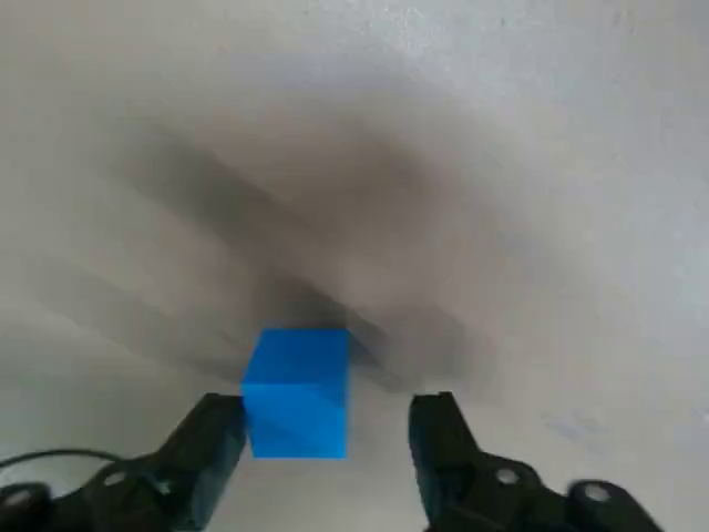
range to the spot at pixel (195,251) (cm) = 16.0
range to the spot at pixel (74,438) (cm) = 20.2
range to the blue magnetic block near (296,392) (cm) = 13.4
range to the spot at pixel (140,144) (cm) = 14.4
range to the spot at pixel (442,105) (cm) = 13.8
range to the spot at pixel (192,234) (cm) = 15.8
